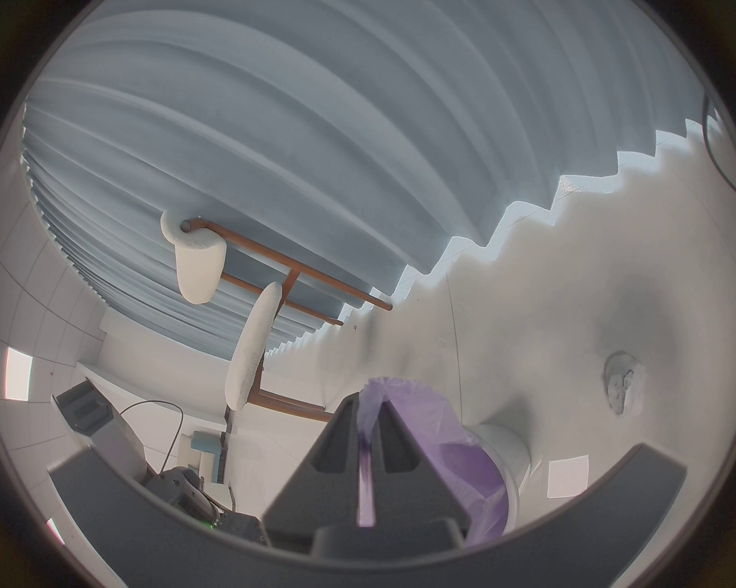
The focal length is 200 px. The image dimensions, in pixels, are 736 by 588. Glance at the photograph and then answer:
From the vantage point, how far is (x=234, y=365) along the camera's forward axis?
411mm

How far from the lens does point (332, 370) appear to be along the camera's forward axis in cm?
93.5

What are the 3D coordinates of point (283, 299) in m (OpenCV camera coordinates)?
(-0.264, 0.015, 0.598)

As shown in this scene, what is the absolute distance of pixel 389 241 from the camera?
21.27 inches

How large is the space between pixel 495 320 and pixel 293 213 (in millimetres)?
620

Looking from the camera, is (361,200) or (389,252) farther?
(389,252)

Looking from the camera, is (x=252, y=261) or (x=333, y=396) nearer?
(x=252, y=261)

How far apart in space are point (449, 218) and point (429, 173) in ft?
0.651

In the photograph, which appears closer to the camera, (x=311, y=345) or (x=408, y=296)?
(x=408, y=296)

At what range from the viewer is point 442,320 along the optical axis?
577 millimetres

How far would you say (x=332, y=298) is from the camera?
3.191ft

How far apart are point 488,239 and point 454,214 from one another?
0.135 metres

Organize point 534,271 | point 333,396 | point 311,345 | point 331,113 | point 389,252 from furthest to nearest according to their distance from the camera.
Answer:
point 311,345 > point 333,396 > point 389,252 > point 534,271 > point 331,113

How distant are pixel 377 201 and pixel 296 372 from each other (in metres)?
1.208

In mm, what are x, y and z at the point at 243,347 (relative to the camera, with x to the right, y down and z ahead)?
(-291, 124, 416)

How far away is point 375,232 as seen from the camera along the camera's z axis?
1.695 feet

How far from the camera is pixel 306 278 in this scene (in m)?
0.767

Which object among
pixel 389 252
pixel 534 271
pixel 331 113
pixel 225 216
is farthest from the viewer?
pixel 389 252

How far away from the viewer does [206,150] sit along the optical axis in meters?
0.363

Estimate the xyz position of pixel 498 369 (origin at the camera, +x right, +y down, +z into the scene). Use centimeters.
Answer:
(30.1, 17.2, 38.9)

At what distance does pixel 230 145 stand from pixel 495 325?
74.8cm

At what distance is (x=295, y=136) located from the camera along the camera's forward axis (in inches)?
13.59

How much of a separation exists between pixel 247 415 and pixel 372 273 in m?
2.505
